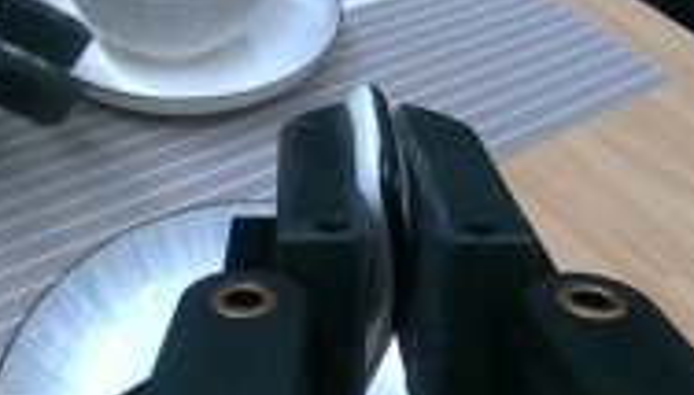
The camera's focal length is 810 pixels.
The camera sees the spot at pixel [123, 193] at a depth of 37.1 cm.
In this photo, of the spot at pixel [470, 260] and the spot at pixel [31, 160], the one closer to the camera is the spot at pixel [470, 260].
The spot at pixel [286, 323] has a depth from the camera of 6.9 cm.
Comparing the spot at pixel [526, 260] and the spot at pixel [662, 297], the smaller distance from the camera belongs to the spot at pixel [526, 260].
